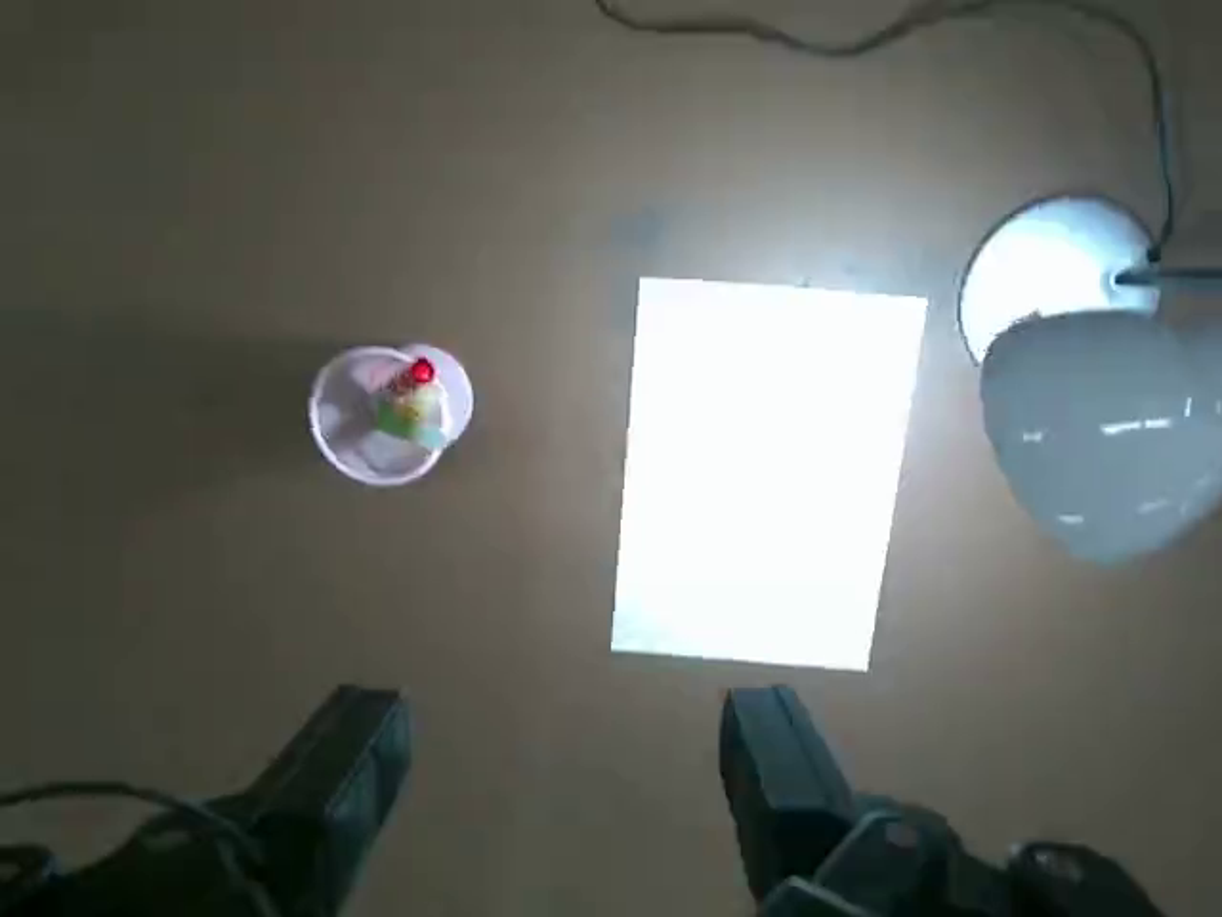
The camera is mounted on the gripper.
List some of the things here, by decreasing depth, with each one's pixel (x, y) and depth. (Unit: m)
- white paper sheet: [768, 425], 0.560 m
- white cup: [338, 413], 0.494 m
- small colorful toy: [409, 405], 0.458 m
- white desk lamp: [1104, 421], 0.263 m

